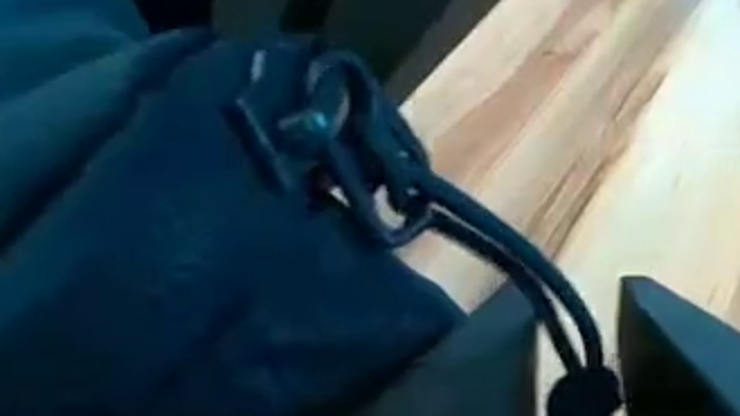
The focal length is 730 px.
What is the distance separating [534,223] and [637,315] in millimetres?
140

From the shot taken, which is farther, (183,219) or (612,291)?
(612,291)

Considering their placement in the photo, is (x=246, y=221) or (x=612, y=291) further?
(x=612, y=291)

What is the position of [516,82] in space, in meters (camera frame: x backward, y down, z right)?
(-0.275, -0.048, 0.056)

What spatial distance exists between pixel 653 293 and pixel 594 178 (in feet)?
0.51

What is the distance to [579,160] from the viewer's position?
0.25 m

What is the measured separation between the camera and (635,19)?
30.0 centimetres

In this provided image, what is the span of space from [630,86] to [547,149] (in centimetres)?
5.2

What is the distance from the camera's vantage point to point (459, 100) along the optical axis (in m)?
0.27

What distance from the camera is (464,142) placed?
0.26 meters

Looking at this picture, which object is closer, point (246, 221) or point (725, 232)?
point (246, 221)

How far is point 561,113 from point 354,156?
20.4 cm

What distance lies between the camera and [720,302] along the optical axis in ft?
0.68

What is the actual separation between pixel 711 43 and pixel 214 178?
27.7 cm

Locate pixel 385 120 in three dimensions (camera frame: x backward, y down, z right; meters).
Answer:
(-0.074, -0.009, 0.002)

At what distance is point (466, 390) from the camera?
0.228 ft

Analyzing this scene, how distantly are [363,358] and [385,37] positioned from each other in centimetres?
3.5

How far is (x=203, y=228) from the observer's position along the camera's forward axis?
0.243ft

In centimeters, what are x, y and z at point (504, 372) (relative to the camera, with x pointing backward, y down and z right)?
(-7.4, 1.7, 1.4)

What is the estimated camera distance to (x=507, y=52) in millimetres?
286

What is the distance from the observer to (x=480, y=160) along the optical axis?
9.76 inches
